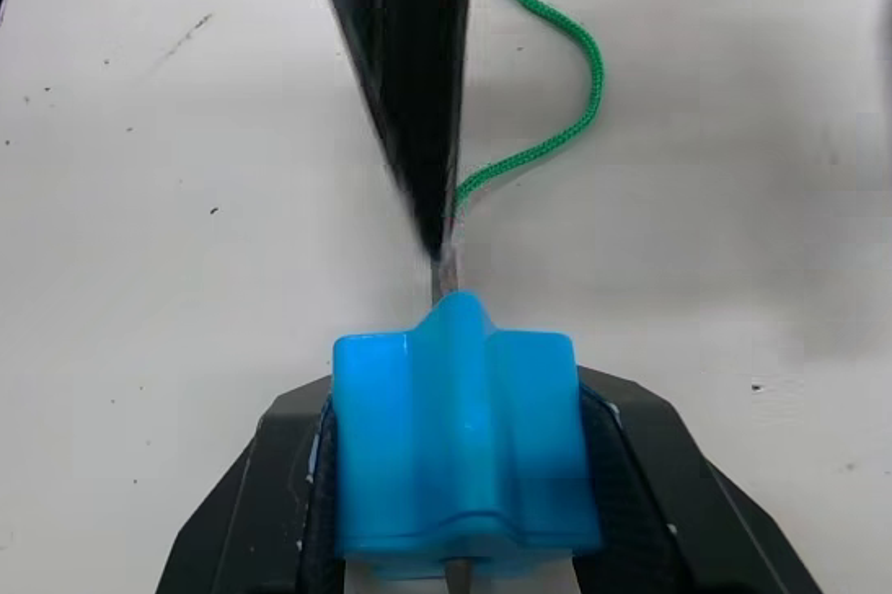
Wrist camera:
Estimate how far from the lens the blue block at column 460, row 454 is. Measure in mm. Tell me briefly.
The blue block at column 460, row 454 is at a depth of 70 millimeters.
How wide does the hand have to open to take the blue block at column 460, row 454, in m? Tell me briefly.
The real width of the blue block at column 460, row 454 is roughly 0.030 meters.
